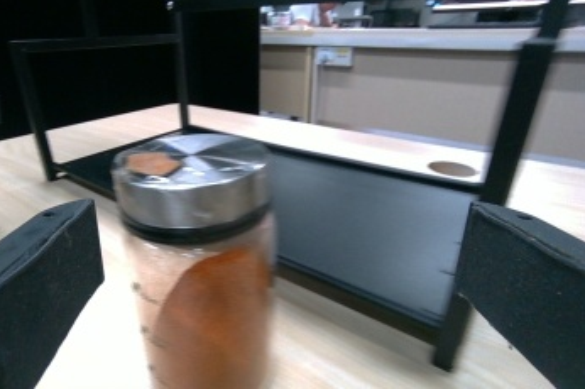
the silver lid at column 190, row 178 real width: 2.6 centimetres
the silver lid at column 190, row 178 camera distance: 6.0 centimetres
